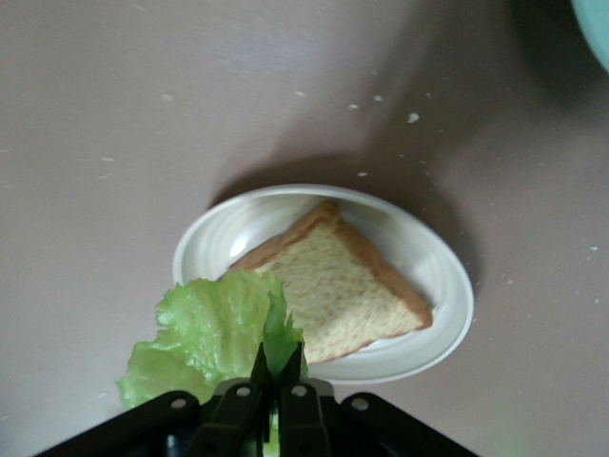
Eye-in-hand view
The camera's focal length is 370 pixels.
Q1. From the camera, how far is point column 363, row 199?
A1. 19.2 cm

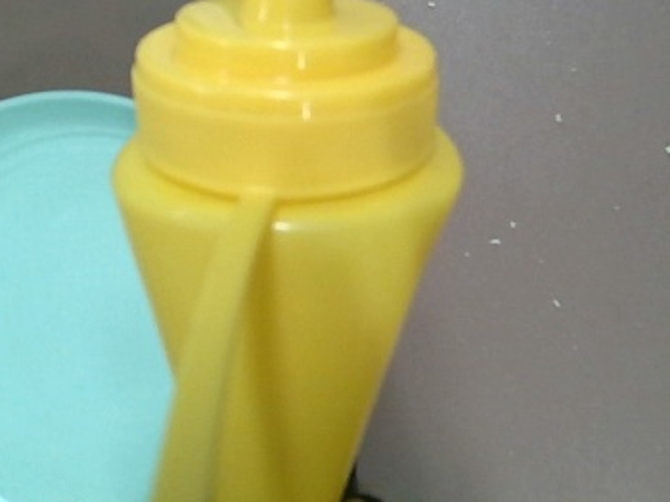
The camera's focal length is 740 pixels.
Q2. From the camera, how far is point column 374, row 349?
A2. 8.7 cm

